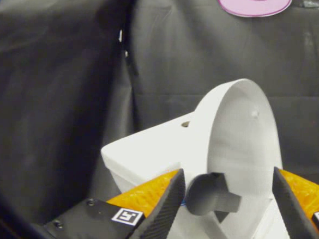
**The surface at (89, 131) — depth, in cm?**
52.5cm.

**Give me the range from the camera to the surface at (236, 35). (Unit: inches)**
Around 19.4in.

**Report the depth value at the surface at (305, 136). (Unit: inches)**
Somewhere near 18.7in.

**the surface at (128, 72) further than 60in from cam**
no

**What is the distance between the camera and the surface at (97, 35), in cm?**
Looks like 48.3cm.

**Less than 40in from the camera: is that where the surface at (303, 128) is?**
yes

